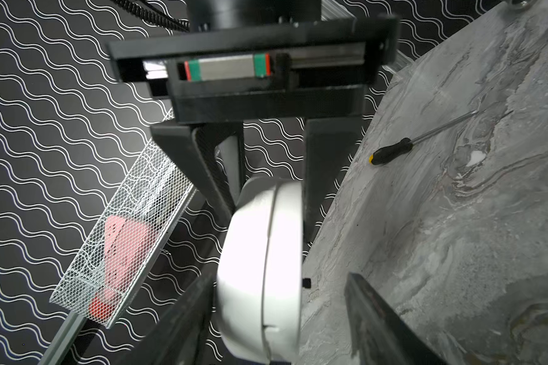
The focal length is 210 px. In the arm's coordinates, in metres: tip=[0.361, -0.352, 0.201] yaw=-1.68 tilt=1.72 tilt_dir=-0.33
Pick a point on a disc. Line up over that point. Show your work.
Disc: at (262, 265)
Spot straight below the gripper: (281, 286)
Offset right in the image ≈ 0.004 m
Offset up in the image ≈ -0.001 m
Image right, in the arm's axes = (cos(yaw), sin(yaw)) = (cos(-1.68), sin(-1.68)) = (-0.109, -0.994)
Image up, in the arm's axes = (-sin(yaw), cos(yaw)) = (0.994, -0.109)
Move = offset right * image right + offset up * image up = 0.004 * (-0.109, -0.994) + (-0.001) * (0.994, -0.109) = (-0.001, -0.004) m
Goal = tip + move = (0.361, -0.352) + (-0.001, -0.004) = (0.360, -0.356) m
Length of the move = sqrt((-0.001)^2 + (-0.004)^2) = 0.004 m
Already lined up (within 0.02 m)? 0.004 < 0.02, so yes
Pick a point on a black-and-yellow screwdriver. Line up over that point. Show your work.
Black-and-yellow screwdriver: at (391, 149)
Spot straight below the gripper: (281, 286)
Offset right in the image ≈ 0.132 m
Offset up in the image ≈ 0.305 m
Image right, in the arm's axes = (cos(yaw), sin(yaw)) = (cos(-1.68), sin(-1.68)) = (-0.109, -0.994)
Image up, in the arm's axes = (-sin(yaw), cos(yaw)) = (0.994, -0.109)
Move = offset right * image right + offset up * image up = 0.132 * (-0.109, -0.994) + 0.305 * (0.994, -0.109) = (0.289, -0.164) m
Goal = tip + move = (0.361, -0.352) + (0.289, -0.164) = (0.650, -0.516) m
Length of the move = sqrt(0.289^2 + (-0.164)^2) = 0.332 m
Already lined up (within 0.02 m)? 0.332 >= 0.02, so no
